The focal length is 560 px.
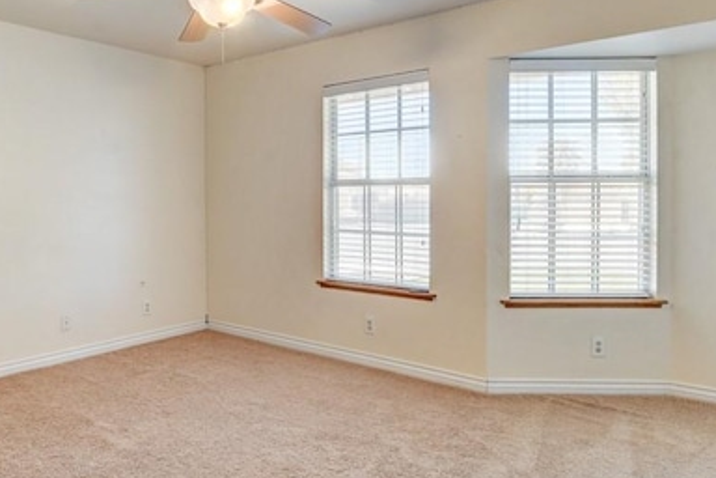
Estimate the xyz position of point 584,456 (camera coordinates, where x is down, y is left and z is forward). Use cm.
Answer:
(103, -107, 289)

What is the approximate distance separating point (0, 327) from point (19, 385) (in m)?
0.48

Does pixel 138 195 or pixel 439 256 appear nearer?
pixel 439 256

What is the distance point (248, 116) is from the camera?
4.85 meters

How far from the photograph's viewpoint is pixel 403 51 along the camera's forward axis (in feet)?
13.0

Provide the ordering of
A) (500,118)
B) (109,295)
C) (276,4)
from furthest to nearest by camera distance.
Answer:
(109,295) → (500,118) → (276,4)

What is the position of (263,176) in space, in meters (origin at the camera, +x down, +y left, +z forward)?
(-0.55, 0.83, 4.79)

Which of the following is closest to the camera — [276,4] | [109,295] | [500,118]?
[276,4]

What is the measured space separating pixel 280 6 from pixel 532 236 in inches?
86.9

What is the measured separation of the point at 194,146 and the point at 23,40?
1705mm

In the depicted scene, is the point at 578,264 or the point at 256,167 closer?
the point at 578,264

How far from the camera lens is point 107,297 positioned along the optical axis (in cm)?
447

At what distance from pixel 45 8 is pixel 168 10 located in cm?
80

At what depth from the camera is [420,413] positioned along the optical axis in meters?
3.38

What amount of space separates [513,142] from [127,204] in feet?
10.2

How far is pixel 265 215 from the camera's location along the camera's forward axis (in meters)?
4.80

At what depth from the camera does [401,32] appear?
3.94m

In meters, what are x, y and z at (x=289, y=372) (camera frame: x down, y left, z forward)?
(0.95, 0.50, 4.06)

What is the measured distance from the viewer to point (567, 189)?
3757mm

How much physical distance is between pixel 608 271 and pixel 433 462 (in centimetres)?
181

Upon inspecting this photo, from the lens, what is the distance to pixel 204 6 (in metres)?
2.30

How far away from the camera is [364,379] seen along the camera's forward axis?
3.96 metres

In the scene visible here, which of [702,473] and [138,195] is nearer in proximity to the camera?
[702,473]
